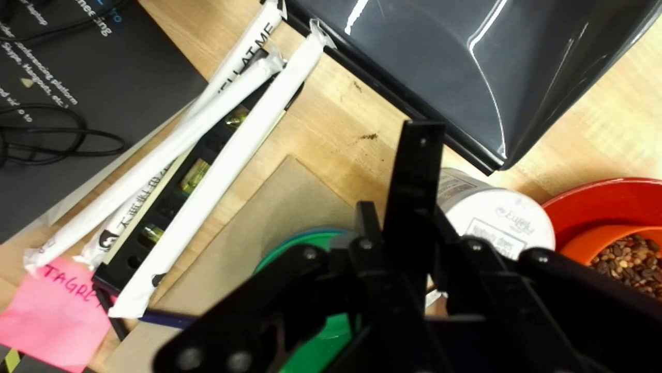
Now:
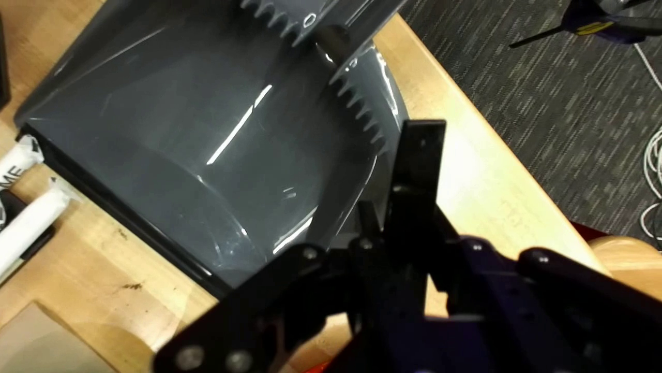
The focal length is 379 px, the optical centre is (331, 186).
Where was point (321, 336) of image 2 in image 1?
[544, 176]
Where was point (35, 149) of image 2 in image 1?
[279, 7]
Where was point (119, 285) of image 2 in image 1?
[358, 136]
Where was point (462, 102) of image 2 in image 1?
out of view
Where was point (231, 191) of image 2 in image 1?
[458, 28]
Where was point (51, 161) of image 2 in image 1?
[292, 18]
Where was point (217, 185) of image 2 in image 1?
[444, 22]
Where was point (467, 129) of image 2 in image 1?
out of view
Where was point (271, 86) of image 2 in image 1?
out of view
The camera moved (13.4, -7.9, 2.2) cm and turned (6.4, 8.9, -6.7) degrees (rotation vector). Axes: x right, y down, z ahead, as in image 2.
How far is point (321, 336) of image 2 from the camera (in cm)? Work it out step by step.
In image 1: (544, 176)
Lens distortion: small
Corrected for the turn = (544, 176) rotated by (-6.4, -8.9, 6.7) degrees = (471, 238)
Parallax in x = 471 - 321 = 150 px
Pixels from centre = 471 - 331 = 140 px
Depth = (focal length * move right - pixels from centre * move ahead) / parallax = (379 * 13.4 - 140 * 2.2) / 150 = (5078.6 - 308) / 150 = 4770.6 / 150 = 31.8 cm
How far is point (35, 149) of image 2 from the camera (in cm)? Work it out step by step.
In image 1: (279, 7)
Lens distortion: small
Corrected for the turn = (279, 7) rotated by (-6.4, -8.9, 6.7) degrees = (240, 44)
Parallax in x = 240 - 35 = 205 px
Pixels from centre = 240 - 331 = -91 px
Depth = (focal length * move right - pixels from centre * move ahead) / parallax = (379 * 13.4 - (-91) * 2.2) / 205 = (5078.6 - (-200.2)) / 205 = 5278.8 / 205 = 25.8 cm
